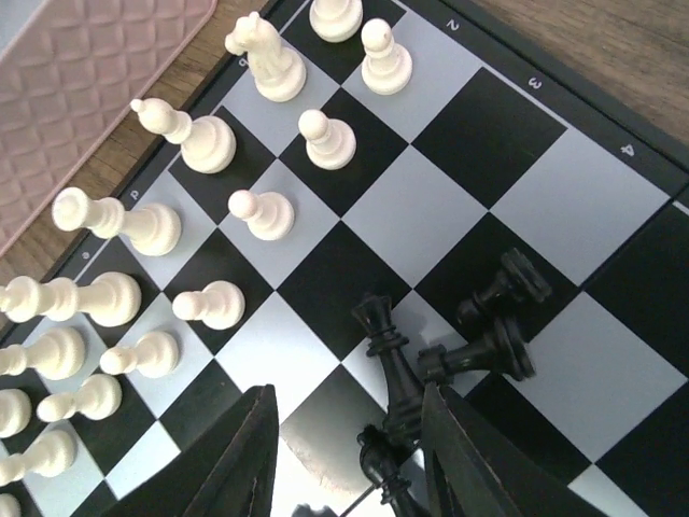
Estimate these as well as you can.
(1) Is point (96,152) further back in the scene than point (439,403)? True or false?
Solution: True
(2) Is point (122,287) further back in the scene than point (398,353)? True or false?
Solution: True
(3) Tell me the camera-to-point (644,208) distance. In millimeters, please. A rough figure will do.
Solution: Roughly 111 mm
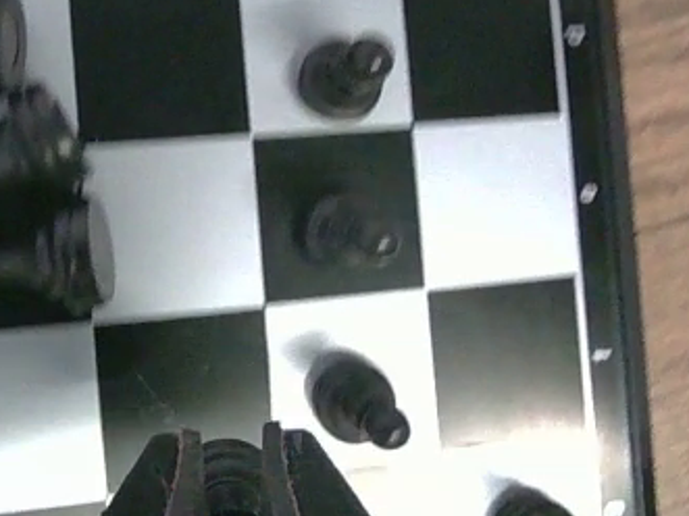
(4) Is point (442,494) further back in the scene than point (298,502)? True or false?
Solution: True
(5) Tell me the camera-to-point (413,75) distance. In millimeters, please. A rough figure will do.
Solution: Roughly 159 mm
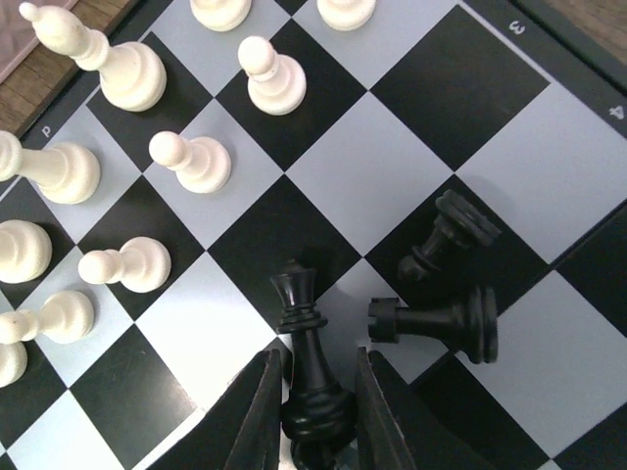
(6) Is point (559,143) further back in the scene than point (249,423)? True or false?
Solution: True
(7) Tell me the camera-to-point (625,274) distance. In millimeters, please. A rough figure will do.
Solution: Roughly 88 mm
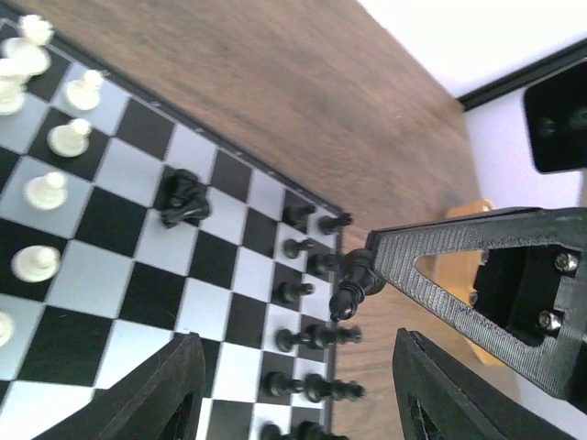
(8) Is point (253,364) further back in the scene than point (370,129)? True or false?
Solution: False
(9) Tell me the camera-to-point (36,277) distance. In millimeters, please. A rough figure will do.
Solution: Roughly 155 mm
